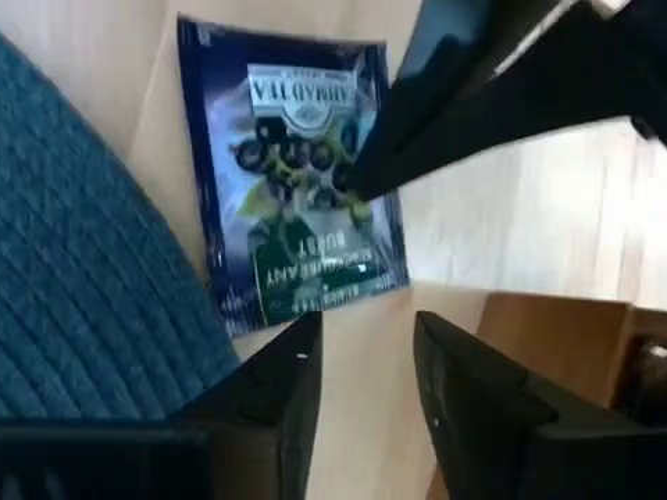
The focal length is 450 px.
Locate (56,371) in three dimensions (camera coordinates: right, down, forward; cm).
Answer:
(-5.8, 2.6, 9.2)

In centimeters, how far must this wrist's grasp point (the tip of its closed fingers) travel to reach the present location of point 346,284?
2.8

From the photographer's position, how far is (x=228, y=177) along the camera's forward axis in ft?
0.375

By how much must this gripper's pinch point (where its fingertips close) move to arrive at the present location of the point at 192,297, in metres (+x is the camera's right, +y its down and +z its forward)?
(-0.041, -0.009, -0.001)

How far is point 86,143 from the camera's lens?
0.311 ft

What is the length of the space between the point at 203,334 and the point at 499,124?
8.4cm

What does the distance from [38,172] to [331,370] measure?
3.56 inches

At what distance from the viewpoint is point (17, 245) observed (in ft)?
0.288

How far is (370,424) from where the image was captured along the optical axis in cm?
14.2

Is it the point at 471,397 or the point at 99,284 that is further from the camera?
the point at 99,284

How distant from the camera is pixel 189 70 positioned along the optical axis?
0.109 meters

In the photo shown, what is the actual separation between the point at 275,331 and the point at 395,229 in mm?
52

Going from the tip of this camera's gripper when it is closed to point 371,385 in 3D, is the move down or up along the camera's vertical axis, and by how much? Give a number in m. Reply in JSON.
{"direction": "down", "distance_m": 0.023}

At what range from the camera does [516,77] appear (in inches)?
3.64

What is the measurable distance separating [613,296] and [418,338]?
0.177 meters

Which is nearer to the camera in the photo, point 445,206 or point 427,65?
point 427,65

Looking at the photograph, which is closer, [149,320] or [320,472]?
[149,320]

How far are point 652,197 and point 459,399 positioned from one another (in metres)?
0.240

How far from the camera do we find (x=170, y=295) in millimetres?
105

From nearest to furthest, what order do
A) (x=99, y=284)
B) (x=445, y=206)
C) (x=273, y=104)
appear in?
(x=99, y=284)
(x=273, y=104)
(x=445, y=206)

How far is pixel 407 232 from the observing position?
0.494 ft

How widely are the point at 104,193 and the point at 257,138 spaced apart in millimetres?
41

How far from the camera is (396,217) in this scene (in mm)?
147

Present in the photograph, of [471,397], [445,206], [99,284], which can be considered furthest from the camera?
[445,206]

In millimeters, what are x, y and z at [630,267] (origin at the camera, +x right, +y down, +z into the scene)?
(156, 9, 241)

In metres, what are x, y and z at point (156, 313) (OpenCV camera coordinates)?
(-0.042, 0.015, 0.103)

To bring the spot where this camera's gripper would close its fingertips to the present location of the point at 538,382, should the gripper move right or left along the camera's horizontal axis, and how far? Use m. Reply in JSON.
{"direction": "right", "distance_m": 0.026}
